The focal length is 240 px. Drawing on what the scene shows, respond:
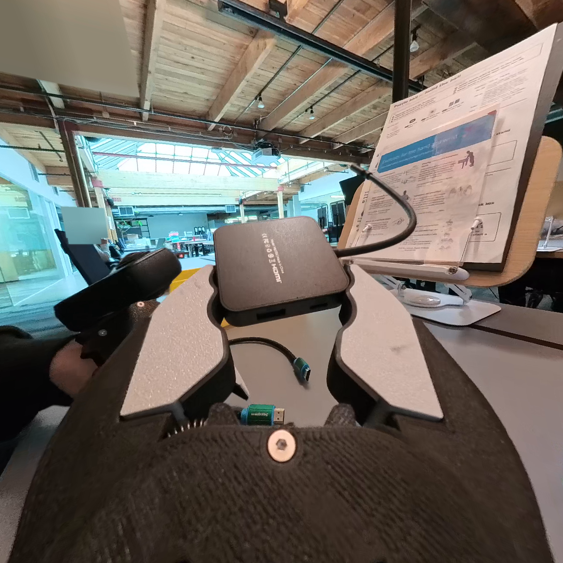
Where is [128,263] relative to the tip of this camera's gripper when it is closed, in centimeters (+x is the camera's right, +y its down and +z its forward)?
(-9.8, -0.3, 0.6)

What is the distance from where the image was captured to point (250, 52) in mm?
3258

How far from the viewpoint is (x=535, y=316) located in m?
0.419

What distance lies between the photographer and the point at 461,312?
45.4cm

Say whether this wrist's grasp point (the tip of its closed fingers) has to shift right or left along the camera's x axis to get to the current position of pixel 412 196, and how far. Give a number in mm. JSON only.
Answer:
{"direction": "right", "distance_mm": 257}

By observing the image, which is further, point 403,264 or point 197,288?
point 403,264

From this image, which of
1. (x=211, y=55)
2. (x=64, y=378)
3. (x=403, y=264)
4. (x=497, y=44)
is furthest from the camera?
(x=211, y=55)

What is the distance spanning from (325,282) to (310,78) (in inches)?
206.83

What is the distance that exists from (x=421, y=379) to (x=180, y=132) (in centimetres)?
600.2

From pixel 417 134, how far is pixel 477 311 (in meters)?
0.385

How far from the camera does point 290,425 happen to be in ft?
0.735

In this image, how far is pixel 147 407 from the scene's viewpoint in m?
0.061

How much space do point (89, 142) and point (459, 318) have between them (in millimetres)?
6512

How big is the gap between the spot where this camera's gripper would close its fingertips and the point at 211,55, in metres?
4.653

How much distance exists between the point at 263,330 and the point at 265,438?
40.3 centimetres

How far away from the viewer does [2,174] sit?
3978 millimetres

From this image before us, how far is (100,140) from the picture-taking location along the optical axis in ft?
15.481

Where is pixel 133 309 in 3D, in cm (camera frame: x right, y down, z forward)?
(-13.4, 2.5, 21.4)

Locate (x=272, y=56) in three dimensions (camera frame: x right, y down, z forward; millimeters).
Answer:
(-131, -3308, 3467)

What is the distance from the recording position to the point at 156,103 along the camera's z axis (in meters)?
4.361

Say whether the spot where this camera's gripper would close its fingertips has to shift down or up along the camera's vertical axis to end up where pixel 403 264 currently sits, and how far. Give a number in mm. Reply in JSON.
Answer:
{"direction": "up", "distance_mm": 24}

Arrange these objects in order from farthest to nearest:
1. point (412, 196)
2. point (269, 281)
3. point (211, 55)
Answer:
point (211, 55), point (412, 196), point (269, 281)

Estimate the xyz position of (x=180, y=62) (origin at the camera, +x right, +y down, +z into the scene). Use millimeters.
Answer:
(-1467, -3198, 3441)

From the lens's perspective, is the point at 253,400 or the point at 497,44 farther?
the point at 497,44

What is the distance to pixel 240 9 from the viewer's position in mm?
2250

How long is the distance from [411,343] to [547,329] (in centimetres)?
47.7

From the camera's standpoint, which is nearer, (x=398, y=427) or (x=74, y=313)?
(x=398, y=427)
